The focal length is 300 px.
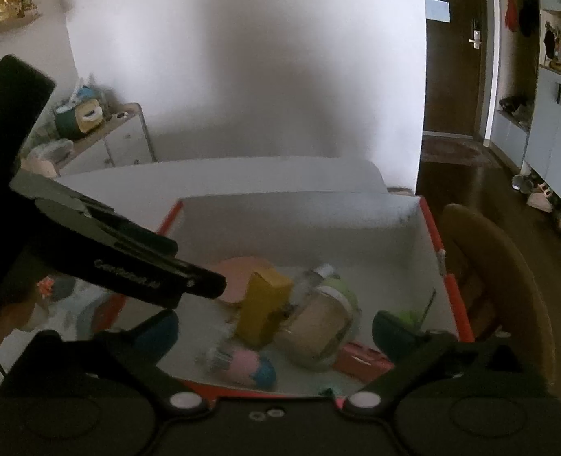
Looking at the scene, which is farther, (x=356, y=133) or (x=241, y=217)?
(x=356, y=133)

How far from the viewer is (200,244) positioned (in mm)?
377

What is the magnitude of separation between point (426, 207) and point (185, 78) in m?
1.206

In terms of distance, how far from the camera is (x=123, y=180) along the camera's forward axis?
0.668 metres

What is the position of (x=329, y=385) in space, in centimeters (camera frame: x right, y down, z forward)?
(4.5, 14.4, 24.9)

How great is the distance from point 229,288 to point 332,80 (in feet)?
3.409

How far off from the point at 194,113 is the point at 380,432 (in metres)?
1.389

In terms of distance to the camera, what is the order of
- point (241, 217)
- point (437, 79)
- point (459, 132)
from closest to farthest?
point (241, 217) → point (437, 79) → point (459, 132)

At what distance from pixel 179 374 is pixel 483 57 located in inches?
122.06

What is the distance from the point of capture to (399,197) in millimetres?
300

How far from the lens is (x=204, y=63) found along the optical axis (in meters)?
1.107

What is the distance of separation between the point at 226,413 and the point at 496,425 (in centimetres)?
5.4

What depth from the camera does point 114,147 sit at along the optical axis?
1.094 meters

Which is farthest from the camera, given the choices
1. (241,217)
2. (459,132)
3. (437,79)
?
(459,132)

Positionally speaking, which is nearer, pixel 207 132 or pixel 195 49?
pixel 195 49

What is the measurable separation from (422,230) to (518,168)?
2457 millimetres

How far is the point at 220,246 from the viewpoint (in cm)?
37.5

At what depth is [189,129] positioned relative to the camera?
4.273 feet

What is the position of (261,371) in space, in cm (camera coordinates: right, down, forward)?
(-1.6, 12.6, 24.6)

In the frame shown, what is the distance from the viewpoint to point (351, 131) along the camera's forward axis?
47.92 inches

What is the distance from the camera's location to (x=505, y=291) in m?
0.302

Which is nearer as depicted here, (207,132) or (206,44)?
(206,44)

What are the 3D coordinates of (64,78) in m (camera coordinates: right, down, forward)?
(-1.028, -0.736, 1.054)
